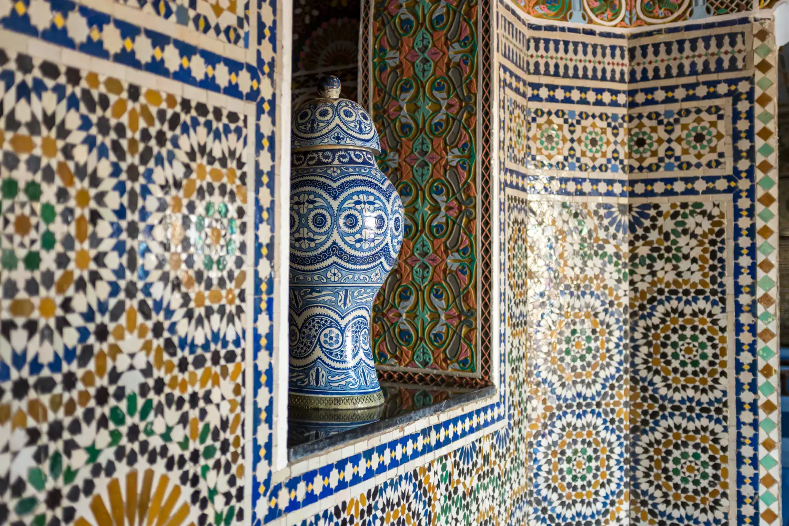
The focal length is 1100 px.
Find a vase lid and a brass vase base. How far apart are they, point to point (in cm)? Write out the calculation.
Vase lid: pixel (332, 121), depth ≈ 224.9 cm
Brass vase base: pixel (335, 401), depth ≈ 224.1 cm
Difference across the image ≈ 57.0 cm
Depth difference = 224.9 - 224.1 = 0.8 cm
Distance = √(difference across the image² + depth difference²) = √(57.0² + 0.8²) = 57.0 cm
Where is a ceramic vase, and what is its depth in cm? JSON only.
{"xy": [336, 252], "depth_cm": 218.9}
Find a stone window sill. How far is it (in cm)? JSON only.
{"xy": [387, 421], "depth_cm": 211.3}
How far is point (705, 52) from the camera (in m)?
2.97
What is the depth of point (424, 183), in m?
2.73
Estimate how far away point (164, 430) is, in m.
1.65
